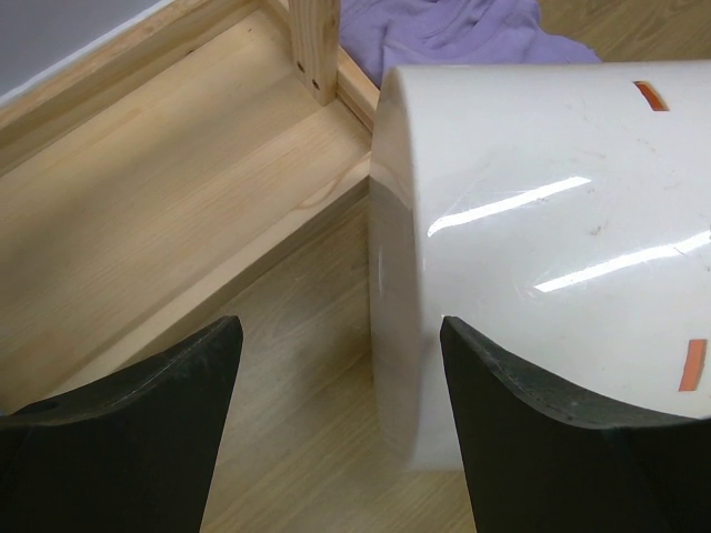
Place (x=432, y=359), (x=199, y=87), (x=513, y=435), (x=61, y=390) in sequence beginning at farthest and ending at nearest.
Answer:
(x=199, y=87), (x=61, y=390), (x=432, y=359), (x=513, y=435)

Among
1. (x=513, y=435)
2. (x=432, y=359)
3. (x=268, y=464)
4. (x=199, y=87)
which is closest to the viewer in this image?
(x=513, y=435)

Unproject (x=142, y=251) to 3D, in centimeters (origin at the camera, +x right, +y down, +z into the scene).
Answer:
(-19.7, -1.8, 39.4)

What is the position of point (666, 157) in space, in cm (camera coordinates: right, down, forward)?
(12.2, -4.5, 17.0)

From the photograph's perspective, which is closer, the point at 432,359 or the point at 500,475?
the point at 500,475

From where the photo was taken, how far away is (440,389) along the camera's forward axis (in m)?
0.168

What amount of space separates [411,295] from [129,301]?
0.312 meters

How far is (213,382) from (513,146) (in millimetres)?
137

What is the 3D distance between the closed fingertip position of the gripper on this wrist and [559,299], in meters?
0.083

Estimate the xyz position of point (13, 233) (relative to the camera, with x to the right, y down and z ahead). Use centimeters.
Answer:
(-31.2, -3.4, 38.9)

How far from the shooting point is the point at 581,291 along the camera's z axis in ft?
0.533

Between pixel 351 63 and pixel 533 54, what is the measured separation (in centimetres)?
19.5

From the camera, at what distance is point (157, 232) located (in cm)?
39.8

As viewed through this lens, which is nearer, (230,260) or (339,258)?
(230,260)

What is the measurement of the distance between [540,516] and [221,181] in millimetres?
393

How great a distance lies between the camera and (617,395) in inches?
6.83

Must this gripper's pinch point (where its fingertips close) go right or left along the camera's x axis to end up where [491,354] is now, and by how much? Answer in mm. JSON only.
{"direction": "right", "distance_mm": 39}

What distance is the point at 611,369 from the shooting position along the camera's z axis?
169mm

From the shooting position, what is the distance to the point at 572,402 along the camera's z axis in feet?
0.250

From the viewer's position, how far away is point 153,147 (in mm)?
411

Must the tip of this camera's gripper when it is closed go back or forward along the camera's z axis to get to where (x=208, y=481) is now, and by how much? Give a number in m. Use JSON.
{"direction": "back", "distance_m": 0.029}

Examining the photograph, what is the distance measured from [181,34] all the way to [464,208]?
0.375m

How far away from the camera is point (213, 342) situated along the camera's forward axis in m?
0.123

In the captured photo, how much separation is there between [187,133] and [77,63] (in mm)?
102

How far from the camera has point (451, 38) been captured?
42.1cm

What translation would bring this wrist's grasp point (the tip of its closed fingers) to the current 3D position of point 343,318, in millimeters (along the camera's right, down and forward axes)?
(-7, 24, 252)

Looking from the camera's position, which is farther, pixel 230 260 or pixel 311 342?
pixel 311 342
